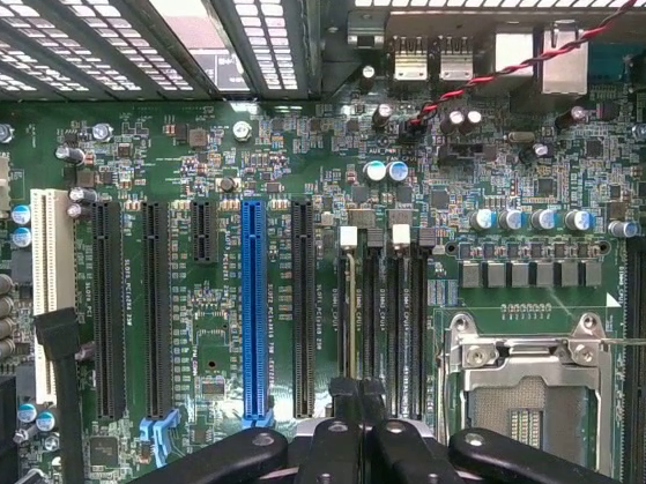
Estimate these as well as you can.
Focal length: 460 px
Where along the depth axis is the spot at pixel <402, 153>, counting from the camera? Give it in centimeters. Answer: 19.3
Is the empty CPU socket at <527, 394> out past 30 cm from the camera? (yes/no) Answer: No
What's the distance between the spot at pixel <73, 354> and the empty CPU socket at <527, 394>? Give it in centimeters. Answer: 18.8
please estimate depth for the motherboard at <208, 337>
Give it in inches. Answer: 7.7
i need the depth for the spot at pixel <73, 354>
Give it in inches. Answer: 7.1
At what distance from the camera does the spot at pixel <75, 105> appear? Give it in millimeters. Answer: 193
